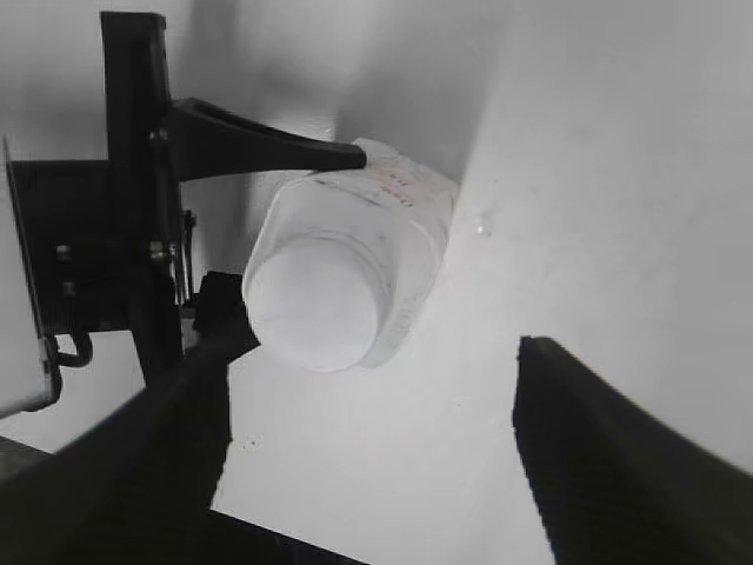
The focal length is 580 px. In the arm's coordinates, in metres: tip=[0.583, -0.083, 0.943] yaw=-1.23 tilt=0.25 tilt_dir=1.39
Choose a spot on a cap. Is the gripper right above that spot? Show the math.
Cap: pixel (315, 300)
Where the gripper would land: (413, 283)
Gap right in the picture ≈ -0.025 m
Gap up in the picture ≈ 0.001 m
Picture right, in the arm's axes = (cos(yaw), sin(yaw)) = (cos(-1.23), sin(-1.23)) = (0.334, -0.942)
Picture up, in the arm's axes = (-sin(yaw), cos(yaw)) = (0.942, 0.334)
Move = gap right × picture right + gap up × picture up = -0.025 × (0.334, -0.942) + 0.001 × (0.942, 0.334) = (-0.007, 0.024) m
Goal = tip + move = (0.583, -0.083) + (-0.007, 0.024) = (0.576, -0.059) m
Distance to move = √((-0.007)² + 0.024²) = 0.025 m
Lined up (within 0.02 m)? 0.025 ≥ 0.02, so no
